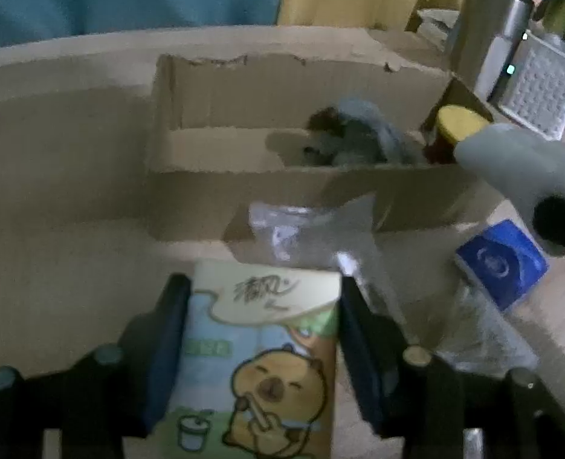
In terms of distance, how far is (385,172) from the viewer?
0.632 ft

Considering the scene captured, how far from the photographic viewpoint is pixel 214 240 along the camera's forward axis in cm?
22.8

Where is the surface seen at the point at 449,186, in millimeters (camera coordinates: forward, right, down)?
(217, 105, -25)

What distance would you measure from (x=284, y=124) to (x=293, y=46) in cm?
20.5

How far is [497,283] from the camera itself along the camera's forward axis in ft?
0.713

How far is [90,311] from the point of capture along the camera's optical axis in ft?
0.610

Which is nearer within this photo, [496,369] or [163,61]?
[496,369]

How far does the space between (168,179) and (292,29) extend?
16.23 inches

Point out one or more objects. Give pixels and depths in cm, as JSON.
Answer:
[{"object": "tissue pack", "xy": [263, 365], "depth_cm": 9.6}]

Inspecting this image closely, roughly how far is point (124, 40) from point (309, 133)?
0.966 feet

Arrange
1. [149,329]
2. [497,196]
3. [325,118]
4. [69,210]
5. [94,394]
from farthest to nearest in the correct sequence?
[325,118] → [497,196] → [69,210] → [149,329] → [94,394]

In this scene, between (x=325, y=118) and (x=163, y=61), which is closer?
(x=163, y=61)

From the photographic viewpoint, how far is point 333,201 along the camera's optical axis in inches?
7.92

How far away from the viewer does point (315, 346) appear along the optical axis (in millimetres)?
101

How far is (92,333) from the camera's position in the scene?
17.8 cm

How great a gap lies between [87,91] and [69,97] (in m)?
0.021

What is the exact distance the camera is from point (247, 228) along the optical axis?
21.7 cm

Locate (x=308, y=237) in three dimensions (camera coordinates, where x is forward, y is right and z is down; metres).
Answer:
(0.193, 0.013, 0.004)
